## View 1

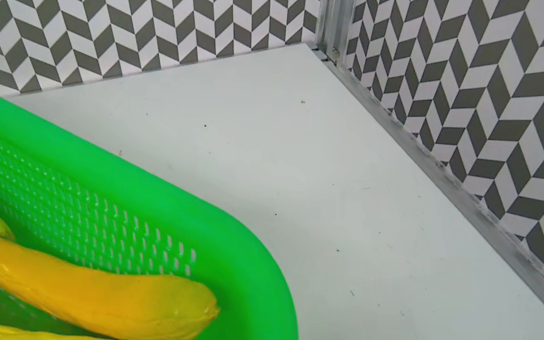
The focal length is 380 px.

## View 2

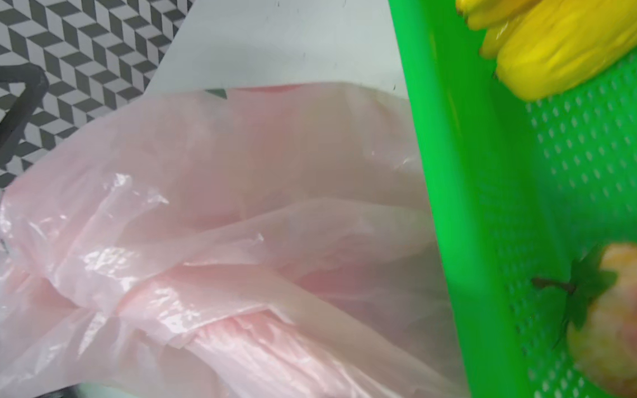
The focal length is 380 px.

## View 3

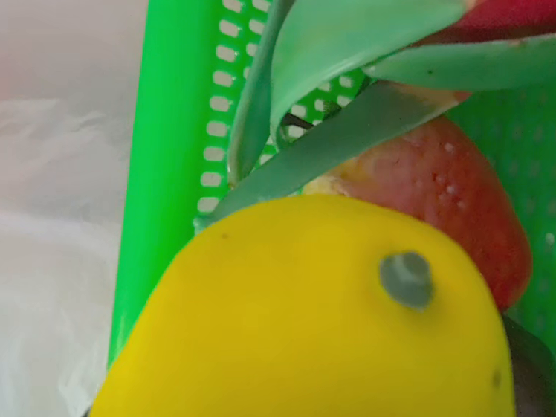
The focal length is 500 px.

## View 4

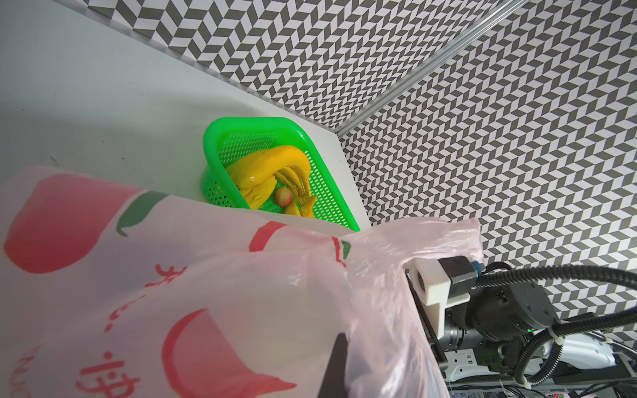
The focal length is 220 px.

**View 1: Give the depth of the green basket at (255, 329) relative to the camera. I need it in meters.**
Approx. 0.129 m

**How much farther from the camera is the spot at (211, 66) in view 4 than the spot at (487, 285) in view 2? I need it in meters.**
0.349 m

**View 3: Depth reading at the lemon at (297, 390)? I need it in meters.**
Approx. 0.069 m

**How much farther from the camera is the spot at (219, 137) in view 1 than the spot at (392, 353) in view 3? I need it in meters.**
0.297 m

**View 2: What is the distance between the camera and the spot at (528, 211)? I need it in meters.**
Approx. 0.189 m

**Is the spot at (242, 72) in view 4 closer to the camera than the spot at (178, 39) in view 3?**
No

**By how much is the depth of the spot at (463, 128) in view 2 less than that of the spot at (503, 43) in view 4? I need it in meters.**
0.490 m

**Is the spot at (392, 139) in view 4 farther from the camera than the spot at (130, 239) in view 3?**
Yes

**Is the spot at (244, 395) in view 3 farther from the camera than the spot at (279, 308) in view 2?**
No

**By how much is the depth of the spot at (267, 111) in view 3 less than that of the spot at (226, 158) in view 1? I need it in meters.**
0.200 m

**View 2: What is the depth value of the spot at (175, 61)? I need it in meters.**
Approx. 0.642 m

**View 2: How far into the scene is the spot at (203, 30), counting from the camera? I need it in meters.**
Approx. 0.619 m

